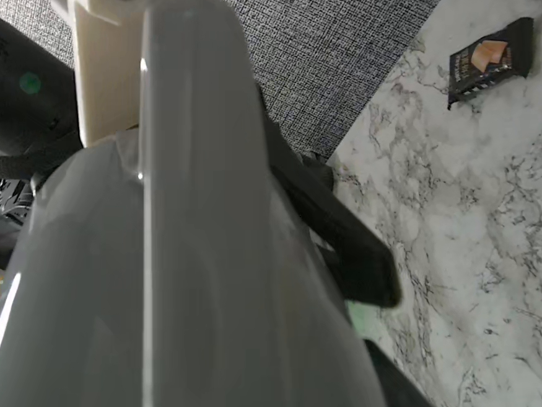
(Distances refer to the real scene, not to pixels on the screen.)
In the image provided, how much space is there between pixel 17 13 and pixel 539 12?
0.687 m

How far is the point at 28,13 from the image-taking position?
1.922ft

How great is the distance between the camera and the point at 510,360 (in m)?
0.355

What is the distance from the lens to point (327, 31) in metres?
0.646

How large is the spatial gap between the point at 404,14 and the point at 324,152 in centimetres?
24.5

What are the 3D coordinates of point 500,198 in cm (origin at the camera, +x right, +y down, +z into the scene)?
(18.1, -0.9, 40.2)

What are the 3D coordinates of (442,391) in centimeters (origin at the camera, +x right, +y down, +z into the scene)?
(12.6, 13.3, 39.8)

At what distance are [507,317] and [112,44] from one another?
1.147 feet

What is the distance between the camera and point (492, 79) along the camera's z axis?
1.397ft

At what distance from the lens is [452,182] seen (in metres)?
0.455

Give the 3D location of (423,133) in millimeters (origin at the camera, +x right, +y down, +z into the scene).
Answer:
(163, -79, 518)

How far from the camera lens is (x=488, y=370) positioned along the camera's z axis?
36.8 centimetres

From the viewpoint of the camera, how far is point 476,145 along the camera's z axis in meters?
0.444

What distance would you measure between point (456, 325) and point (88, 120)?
1.194ft

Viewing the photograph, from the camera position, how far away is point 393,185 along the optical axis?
1.770 ft

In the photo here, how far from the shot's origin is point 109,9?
10.0 centimetres
